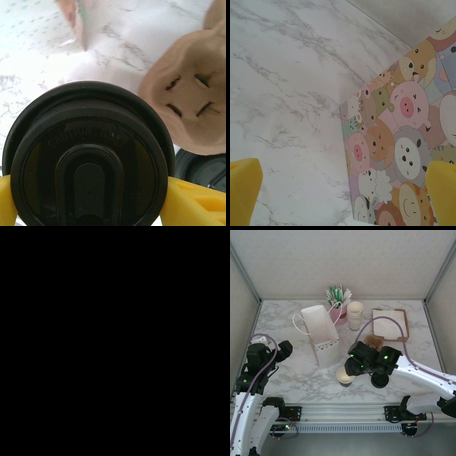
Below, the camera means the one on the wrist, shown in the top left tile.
### Please report the distance between the fingertips and the brown cup carrier located at x=193, y=103.
Around 17.8 centimetres

### whats the distance gripper tips -> the round black sip lid located at x=87, y=155
Around 2.3 centimetres

